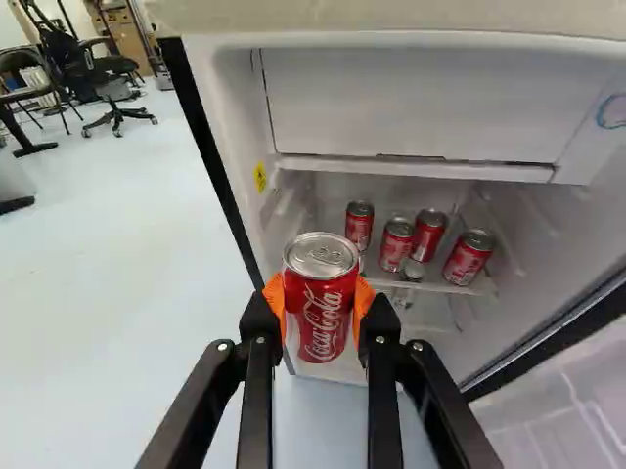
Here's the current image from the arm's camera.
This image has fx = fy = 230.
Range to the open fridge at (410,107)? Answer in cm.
I'd estimate 23.1cm.
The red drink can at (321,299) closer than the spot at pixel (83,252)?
Yes.
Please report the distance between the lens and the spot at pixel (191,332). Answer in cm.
About 79.5cm.
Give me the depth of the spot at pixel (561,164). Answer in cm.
The spot at pixel (561,164) sits about 26.3cm away.
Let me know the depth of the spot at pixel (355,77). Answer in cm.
The spot at pixel (355,77) sits about 21.5cm away.
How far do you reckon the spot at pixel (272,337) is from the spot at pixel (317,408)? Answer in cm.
I get 64.9cm.
